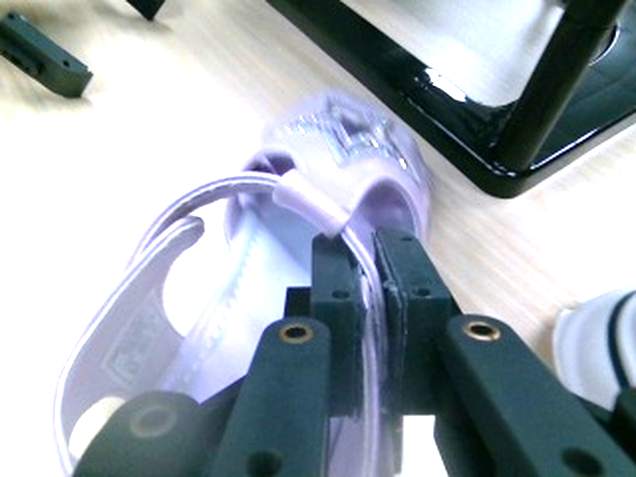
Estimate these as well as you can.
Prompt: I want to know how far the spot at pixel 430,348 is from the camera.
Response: 0.08 m

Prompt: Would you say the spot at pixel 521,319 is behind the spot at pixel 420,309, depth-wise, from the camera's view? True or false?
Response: true

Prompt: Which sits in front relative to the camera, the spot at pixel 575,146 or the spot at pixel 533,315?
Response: the spot at pixel 533,315

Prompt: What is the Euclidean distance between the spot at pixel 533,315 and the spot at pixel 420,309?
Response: 0.11 m

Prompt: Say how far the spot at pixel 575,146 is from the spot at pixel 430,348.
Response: 0.17 m

